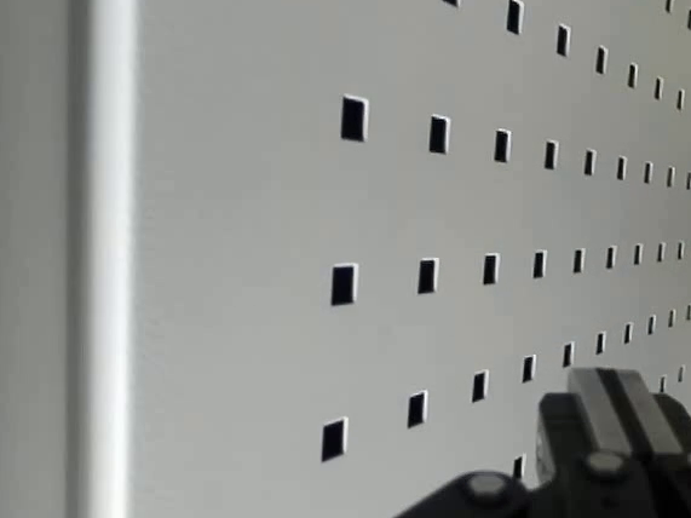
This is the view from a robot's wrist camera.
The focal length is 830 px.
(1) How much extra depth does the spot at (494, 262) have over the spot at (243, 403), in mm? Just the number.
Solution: 86
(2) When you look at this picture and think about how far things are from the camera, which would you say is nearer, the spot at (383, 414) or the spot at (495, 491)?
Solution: spot at (495, 491)
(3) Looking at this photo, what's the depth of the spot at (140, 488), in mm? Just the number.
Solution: 152
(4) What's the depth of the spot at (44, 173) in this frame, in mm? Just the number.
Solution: 139
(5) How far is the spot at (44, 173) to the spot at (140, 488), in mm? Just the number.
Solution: 57
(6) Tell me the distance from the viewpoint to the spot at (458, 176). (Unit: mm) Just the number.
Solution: 232
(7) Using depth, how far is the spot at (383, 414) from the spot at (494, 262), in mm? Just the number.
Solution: 69
